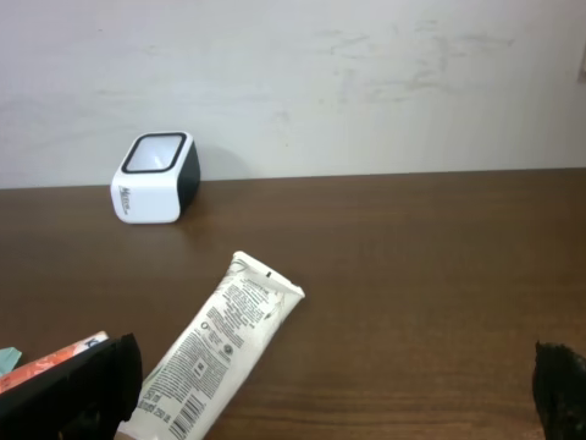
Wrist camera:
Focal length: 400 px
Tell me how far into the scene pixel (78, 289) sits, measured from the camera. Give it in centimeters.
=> roughly 43.2 centimetres
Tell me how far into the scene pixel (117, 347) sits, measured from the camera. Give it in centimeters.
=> roughly 9.3 centimetres
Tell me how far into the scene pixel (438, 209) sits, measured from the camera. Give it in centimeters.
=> roughly 50.5 centimetres
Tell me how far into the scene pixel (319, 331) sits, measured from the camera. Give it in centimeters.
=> roughly 34.0 centimetres
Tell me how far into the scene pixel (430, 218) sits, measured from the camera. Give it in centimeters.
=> roughly 48.8 centimetres
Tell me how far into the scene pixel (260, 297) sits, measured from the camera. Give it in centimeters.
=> roughly 34.2 centimetres
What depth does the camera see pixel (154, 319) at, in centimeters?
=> roughly 37.8 centimetres
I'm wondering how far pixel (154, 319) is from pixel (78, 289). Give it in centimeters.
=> roughly 11.2 centimetres
